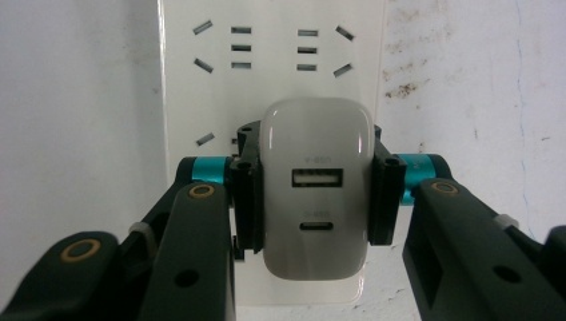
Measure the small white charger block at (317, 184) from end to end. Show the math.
True size ≈ 5.6 cm
Edges: (317, 98), (317, 278)
Apparent size = 278 - 98 = 180 px
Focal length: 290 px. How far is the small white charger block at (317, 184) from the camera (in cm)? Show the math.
Depth = focal length · true size / apparent size = 290 · 5.6 / 180 = 9.0 cm
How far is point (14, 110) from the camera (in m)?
0.138
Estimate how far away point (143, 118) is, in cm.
14.2
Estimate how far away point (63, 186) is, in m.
0.147
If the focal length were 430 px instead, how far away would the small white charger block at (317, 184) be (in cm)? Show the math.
Depth = focal length · true size / apparent size = 430 · 5.6 / 180 = 13.4 cm
